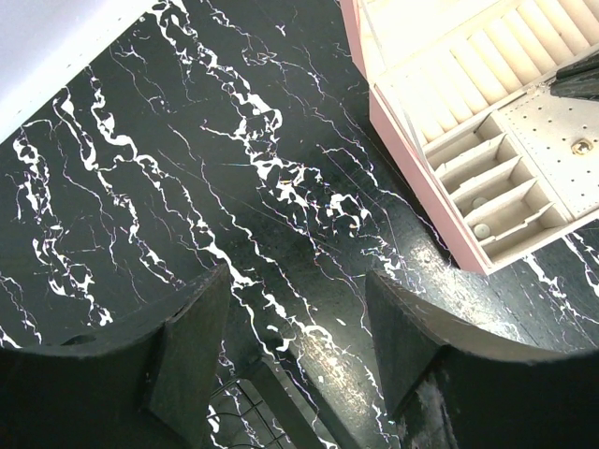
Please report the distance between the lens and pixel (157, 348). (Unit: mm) 78 mm
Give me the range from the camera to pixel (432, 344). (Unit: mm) 75 mm
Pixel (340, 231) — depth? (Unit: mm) 363 mm
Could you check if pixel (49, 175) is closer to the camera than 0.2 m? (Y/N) N
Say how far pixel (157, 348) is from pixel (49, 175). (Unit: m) 0.452 m
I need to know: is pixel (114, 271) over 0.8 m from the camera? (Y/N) N
